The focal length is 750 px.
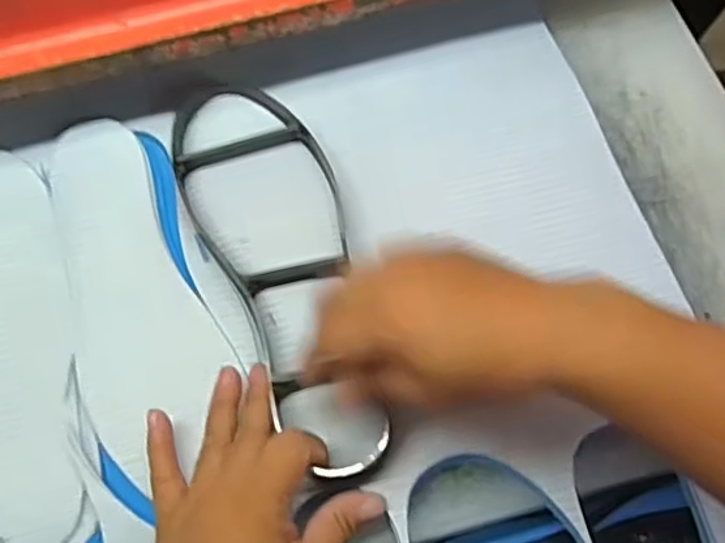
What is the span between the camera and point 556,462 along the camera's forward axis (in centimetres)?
41.4

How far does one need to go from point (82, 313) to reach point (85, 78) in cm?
14.6

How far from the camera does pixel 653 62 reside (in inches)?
21.23

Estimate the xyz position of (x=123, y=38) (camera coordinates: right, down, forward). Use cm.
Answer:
(-14.6, -14.2, 45.8)

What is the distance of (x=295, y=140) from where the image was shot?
50.3cm

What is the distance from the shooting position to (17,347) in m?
0.448

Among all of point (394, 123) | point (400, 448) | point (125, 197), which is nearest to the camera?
point (400, 448)

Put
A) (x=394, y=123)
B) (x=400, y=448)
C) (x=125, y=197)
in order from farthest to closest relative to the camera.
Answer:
(x=394, y=123), (x=125, y=197), (x=400, y=448)

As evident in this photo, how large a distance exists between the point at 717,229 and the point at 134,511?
0.395 m

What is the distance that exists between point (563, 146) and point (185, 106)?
25.7cm

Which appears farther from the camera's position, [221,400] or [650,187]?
[650,187]

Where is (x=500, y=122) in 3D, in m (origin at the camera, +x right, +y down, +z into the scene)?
(0.096, -0.104, 0.526)

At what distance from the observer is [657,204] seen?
1.623 ft

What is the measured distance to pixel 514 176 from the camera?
523 mm

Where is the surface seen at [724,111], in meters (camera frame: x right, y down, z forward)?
(0.251, -0.111, 0.523)

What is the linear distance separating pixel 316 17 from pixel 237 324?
0.648 feet

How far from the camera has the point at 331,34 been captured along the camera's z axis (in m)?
0.532

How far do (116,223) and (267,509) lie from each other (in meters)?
0.218

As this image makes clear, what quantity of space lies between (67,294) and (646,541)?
1.241ft

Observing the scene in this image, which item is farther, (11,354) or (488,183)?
(488,183)

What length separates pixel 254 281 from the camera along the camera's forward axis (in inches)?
17.75

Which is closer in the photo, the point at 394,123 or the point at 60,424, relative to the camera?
the point at 60,424

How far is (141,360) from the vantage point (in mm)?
450
